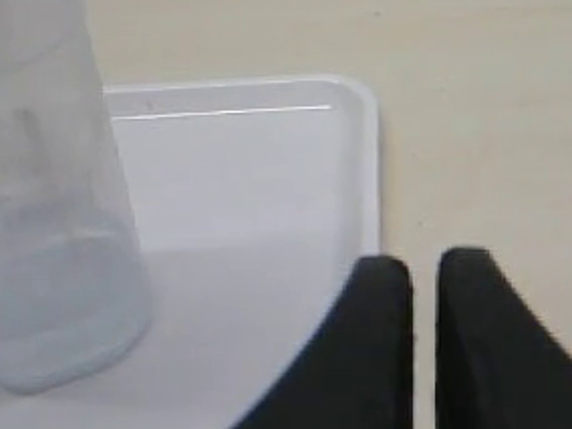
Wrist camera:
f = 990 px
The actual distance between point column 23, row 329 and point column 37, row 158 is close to 3.1 inches.
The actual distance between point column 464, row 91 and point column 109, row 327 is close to 8.0 inches.
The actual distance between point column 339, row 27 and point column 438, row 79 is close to 3.0 inches.
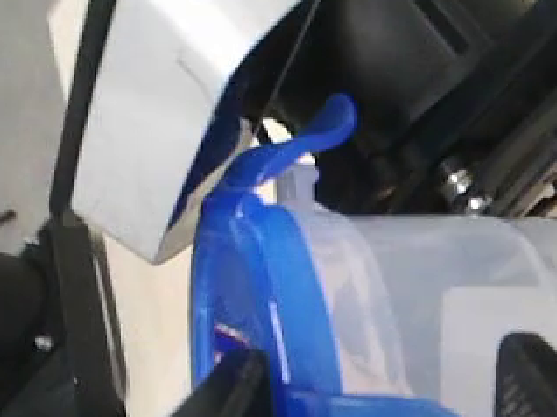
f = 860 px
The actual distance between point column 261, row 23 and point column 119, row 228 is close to 2.3 inches.
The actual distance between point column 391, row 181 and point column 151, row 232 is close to 2.4 inches.
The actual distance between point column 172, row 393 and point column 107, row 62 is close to 11.7 inches.
